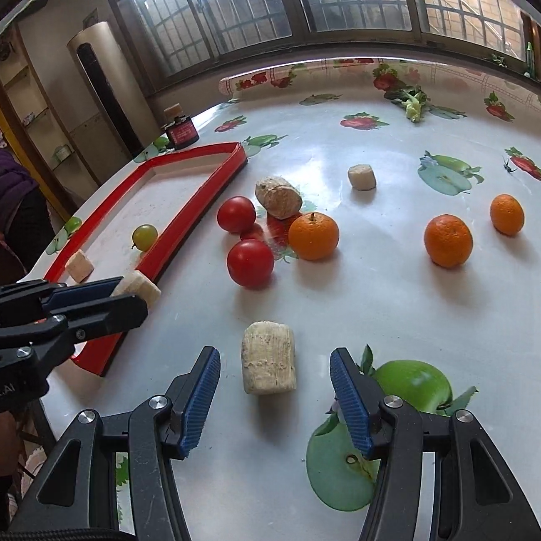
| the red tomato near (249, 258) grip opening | 3.1 cm |
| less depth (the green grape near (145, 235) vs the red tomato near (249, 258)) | The red tomato |
